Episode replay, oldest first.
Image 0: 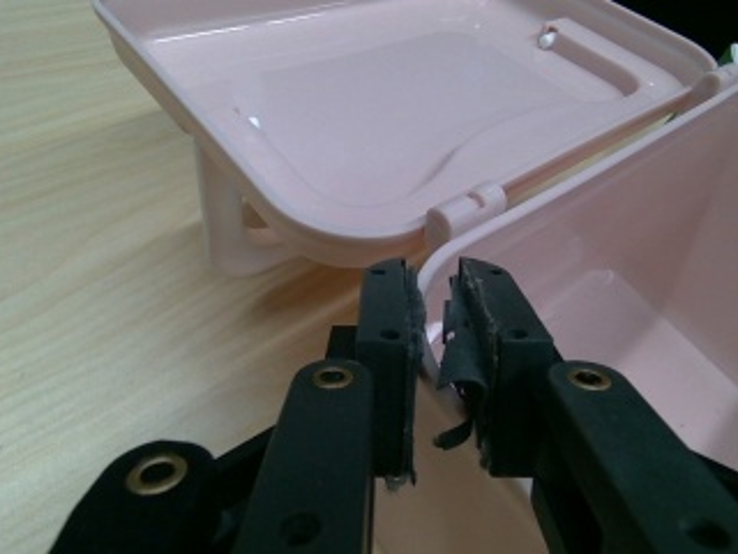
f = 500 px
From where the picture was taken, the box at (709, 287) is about 25 cm away.
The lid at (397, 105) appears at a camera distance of 20 cm.
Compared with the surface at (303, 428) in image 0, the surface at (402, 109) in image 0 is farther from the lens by 14 cm.
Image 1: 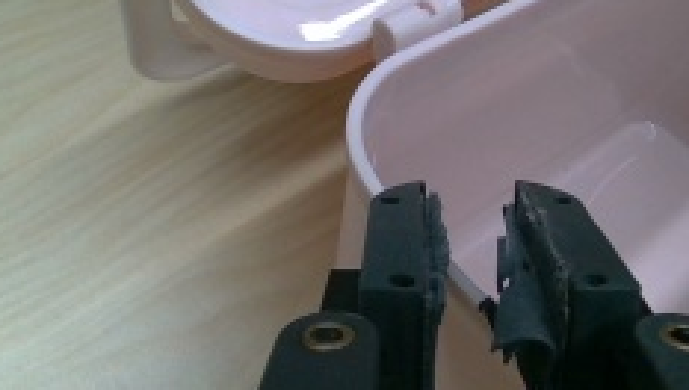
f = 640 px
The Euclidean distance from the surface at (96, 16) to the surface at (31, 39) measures 3 cm.
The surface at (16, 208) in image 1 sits 25 cm from the camera.
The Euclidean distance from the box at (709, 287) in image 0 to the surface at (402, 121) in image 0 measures 19 cm.
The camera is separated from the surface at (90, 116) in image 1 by 27 cm.
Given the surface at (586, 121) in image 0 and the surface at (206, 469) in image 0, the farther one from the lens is the surface at (586, 121) in image 0.
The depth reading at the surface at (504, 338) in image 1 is 8 cm.
